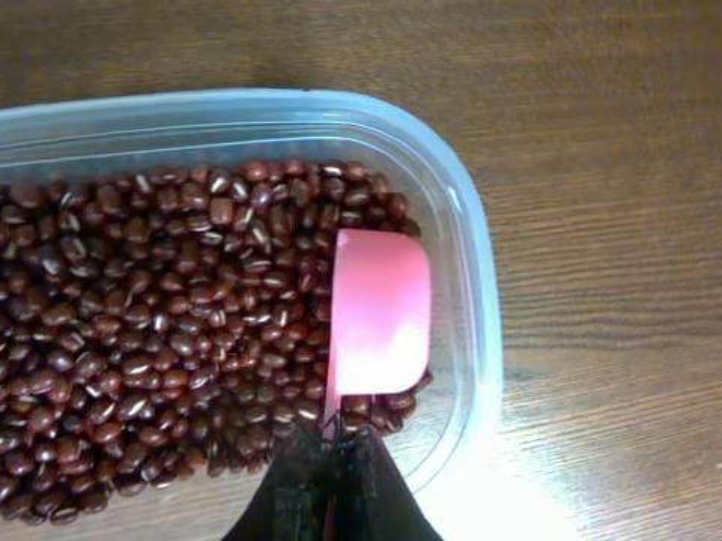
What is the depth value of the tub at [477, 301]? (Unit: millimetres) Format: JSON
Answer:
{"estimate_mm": 202}
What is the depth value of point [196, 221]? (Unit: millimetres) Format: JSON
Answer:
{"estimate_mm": 161}
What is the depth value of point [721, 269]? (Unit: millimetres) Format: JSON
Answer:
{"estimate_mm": 235}
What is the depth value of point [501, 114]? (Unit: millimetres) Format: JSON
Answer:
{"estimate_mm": 205}
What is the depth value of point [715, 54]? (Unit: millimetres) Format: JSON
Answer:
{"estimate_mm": 228}
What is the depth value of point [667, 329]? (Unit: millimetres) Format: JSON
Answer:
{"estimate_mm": 230}
